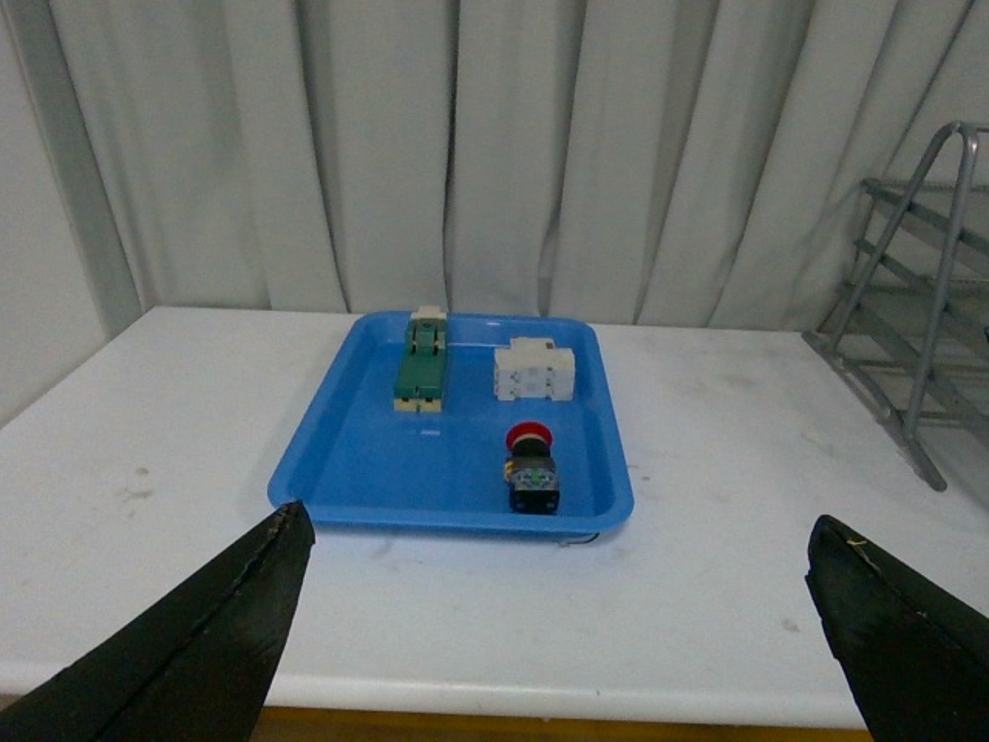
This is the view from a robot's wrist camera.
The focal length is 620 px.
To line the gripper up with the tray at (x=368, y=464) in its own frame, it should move 0.11 m left and 0.25 m down.
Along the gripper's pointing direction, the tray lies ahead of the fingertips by 0.33 m.
